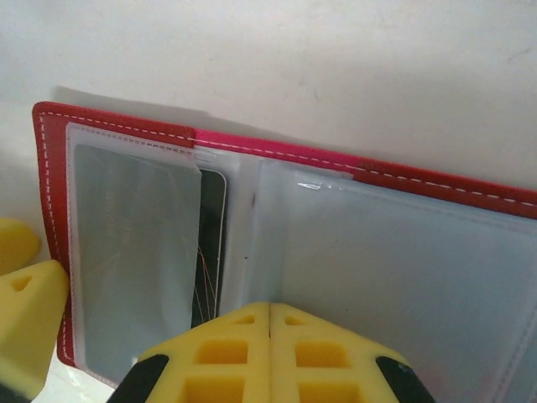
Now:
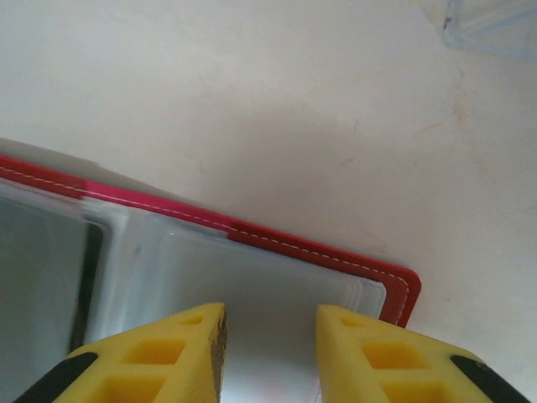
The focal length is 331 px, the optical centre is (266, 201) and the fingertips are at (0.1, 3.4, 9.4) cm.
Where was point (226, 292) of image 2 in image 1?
[360, 248]
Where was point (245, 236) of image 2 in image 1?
[376, 176]
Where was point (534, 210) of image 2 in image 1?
out of view
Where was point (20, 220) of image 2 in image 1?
[143, 174]
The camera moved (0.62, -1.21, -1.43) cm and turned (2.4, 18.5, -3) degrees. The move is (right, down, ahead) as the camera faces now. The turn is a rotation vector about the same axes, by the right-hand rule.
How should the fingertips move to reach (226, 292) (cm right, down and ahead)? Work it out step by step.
In image 1: (360, 248)
Lens distortion: small
With the camera's turn undone = (360, 248) rotated by (-2.4, -18.5, 3) degrees = (248, 262)
Shift in y = 262 - 292 = -30 px
Pixels from centre = 262 - 201 = 61 px
Depth = (focal length * move down - pixels from centre * move ahead) / shift = (331 * (-1.21) - 61 * (-1.43)) / (-30) = (-400.51 - (-87.23)) / (-30) = -313.28 / (-30) = 10.4 cm
Right of the camera = (x - centre x) * depth / focal length = (226 - 266) * 10.4 / 331 = -1.3 cm
Down from the camera = (y - centre y) * depth / focal length = (292 - 201) * 10.4 / 331 = 2.9 cm
Offset = (right, down, depth) - fingertips = (-1.3, 2.9, 10.4) - (0.1, 3.4, 9.4) = (-1.4, -0.5, 1.0) cm
Would the fingertips close on that exact spot? maybe
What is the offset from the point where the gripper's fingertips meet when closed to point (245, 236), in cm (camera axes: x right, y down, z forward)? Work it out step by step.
In image 1: (376, 176)
Lens distortion: small
With the camera's turn undone = (376, 176) rotated by (-2.4, -18.5, 3) degrees = (266, 194)
Shift in y = 194 - 236 = -42 px
Pixels from centre = 194 - 201 = -7 px
Depth = (focal length * move down - pixels from centre * move ahead) / shift = (331 * (-1.21) - (-7) * (-1.43)) / (-42) = (-400.51 - 10.01) / (-42) = -410.52 / (-42) = 9.8 cm
Right of the camera = (x - centre x) * depth / focal length = (245 - 266) * 9.8 / 331 = -0.6 cm
Down from the camera = (y - centre y) * depth / focal length = (236 - 201) * 9.8 / 331 = 1.0 cm
Offset = (right, down, depth) - fingertips = (-0.6, 1.0, 9.8) - (0.1, 3.4, 9.4) = (-0.7, -2.4, 0.4) cm
Would the fingertips close on that exact spot? no
